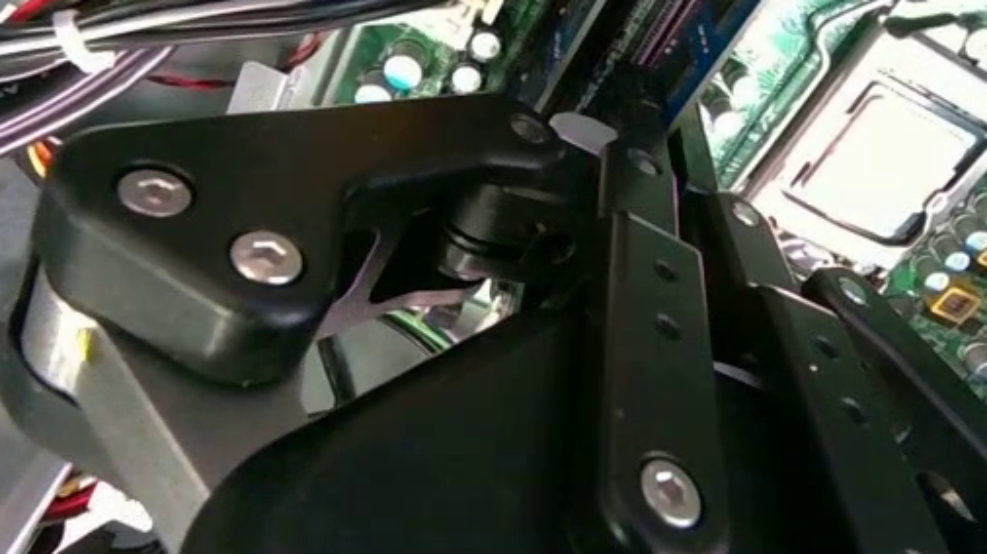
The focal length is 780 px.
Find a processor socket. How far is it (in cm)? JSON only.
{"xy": [904, 125], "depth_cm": 17.3}
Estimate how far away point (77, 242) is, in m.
0.069
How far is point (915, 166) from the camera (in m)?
0.179
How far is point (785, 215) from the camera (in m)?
0.185
